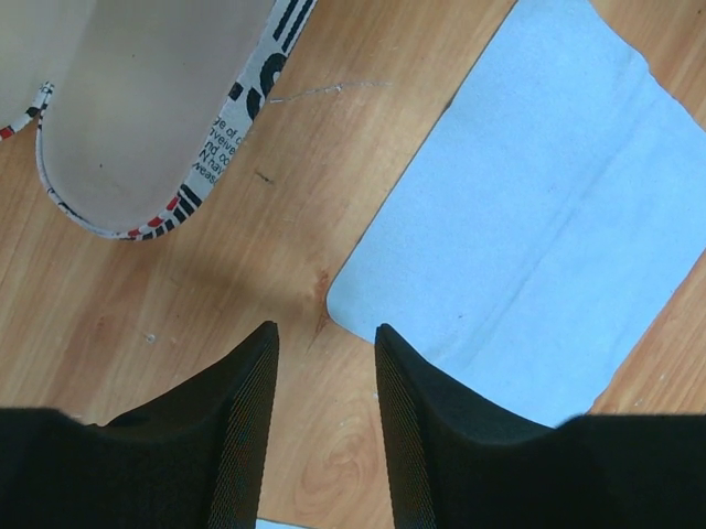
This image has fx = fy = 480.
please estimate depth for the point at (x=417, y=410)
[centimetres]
Roughly 8.0 centimetres.

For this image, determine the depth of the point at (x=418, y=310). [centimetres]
Roughly 17.9 centimetres.

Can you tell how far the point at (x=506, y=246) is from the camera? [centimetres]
Roughly 18.4 centimetres.

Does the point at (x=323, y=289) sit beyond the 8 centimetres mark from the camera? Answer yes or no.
Yes.

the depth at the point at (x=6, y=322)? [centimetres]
Roughly 13.9 centimetres.

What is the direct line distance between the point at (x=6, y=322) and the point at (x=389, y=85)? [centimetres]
Roughly 14.2 centimetres.

